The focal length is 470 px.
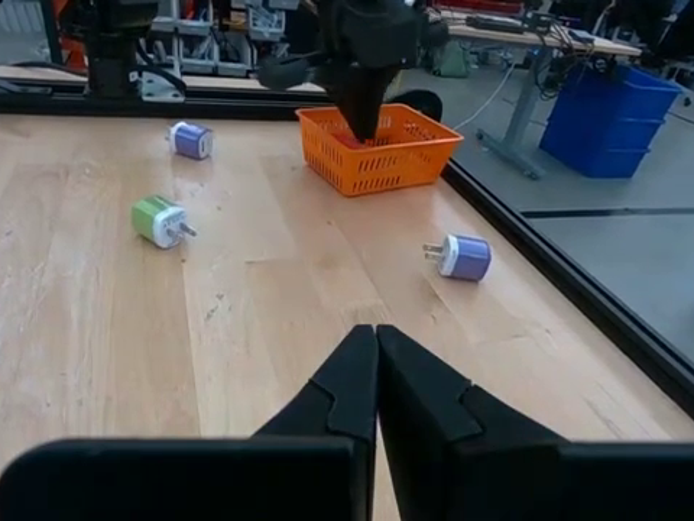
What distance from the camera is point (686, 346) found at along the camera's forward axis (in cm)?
169.9

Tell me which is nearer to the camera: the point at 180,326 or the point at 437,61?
the point at 180,326

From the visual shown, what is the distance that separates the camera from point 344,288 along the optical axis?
14.07 inches

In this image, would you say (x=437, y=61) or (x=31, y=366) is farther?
(x=437, y=61)

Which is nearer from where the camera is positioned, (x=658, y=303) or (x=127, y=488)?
(x=127, y=488)

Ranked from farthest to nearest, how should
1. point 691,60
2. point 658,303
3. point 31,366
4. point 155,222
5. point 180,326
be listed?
1. point 691,60
2. point 658,303
3. point 155,222
4. point 180,326
5. point 31,366

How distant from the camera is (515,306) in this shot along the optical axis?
1.224 feet

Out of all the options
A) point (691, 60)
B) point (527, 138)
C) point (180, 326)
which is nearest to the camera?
point (180, 326)

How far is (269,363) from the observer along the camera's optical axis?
0.935ft

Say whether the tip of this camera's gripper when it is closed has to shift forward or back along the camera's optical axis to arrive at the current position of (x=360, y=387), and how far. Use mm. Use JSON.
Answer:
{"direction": "back", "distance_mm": 36}

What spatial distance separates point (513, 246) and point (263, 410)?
0.296 meters

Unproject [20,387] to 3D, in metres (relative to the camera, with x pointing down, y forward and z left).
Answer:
(0.068, 0.242, 0.175)

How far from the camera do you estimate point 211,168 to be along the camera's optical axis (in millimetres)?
486

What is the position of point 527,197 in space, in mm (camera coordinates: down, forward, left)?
(-337, 2547, -961)

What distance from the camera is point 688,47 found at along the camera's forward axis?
4627 millimetres

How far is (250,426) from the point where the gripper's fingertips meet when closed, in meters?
0.165

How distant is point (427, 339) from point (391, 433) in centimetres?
24.6

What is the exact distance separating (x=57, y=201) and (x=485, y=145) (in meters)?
2.994

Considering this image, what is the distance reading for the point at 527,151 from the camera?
3.127 meters

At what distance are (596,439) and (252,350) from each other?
8.36 inches

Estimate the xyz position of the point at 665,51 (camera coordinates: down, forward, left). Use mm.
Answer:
(-2028, 4636, -3086)

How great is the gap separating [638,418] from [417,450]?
11.50 inches

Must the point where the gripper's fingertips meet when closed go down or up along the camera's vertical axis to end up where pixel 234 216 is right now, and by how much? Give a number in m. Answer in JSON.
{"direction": "up", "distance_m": 0.058}

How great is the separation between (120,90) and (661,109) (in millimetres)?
3100

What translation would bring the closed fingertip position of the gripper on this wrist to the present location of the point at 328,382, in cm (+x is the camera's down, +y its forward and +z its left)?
(0.0, -3.5, 0.9)

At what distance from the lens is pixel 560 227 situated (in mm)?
2309

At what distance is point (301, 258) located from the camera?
0.380m
